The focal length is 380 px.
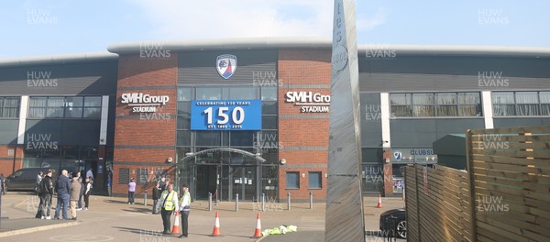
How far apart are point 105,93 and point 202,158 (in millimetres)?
10319

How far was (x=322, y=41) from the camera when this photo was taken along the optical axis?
24188 millimetres

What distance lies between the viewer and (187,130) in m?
25.4

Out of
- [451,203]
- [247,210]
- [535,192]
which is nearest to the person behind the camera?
[535,192]

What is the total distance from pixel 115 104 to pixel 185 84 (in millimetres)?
7273

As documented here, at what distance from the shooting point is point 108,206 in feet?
68.3

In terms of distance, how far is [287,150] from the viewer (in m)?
24.6

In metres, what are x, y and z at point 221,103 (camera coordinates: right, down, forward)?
(-3.50, -1.17, 25.09)

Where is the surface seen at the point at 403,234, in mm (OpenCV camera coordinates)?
(4057, 3566, 12125)

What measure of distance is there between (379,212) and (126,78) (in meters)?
18.4

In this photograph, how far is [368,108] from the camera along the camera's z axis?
26922 millimetres

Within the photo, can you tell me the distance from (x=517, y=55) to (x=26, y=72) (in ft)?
121

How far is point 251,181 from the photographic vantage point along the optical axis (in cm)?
2477

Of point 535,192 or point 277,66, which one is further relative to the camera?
point 277,66

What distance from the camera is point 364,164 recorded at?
26422 millimetres

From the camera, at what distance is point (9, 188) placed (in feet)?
86.8

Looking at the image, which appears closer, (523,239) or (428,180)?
(523,239)

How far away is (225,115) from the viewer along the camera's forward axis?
82.0ft

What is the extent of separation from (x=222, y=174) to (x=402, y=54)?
14720mm

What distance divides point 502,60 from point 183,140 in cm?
2251

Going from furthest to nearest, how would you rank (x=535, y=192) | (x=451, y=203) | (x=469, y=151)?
(x=451, y=203) → (x=469, y=151) → (x=535, y=192)

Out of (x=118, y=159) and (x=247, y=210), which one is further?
(x=118, y=159)

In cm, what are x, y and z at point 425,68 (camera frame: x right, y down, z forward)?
(1047, -366, 2673)
